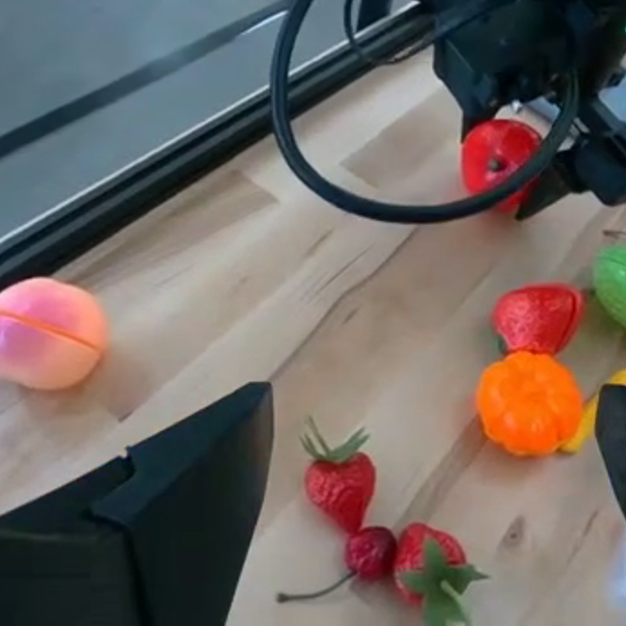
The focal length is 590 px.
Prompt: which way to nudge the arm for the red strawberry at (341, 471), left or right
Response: Left, judging by the image.

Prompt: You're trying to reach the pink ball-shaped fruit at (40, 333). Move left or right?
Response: I'd say left.

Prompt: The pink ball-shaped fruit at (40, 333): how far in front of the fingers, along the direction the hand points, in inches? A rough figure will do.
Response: Something like 6 in.

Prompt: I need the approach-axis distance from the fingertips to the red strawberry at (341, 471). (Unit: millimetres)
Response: That'd be 122 mm.

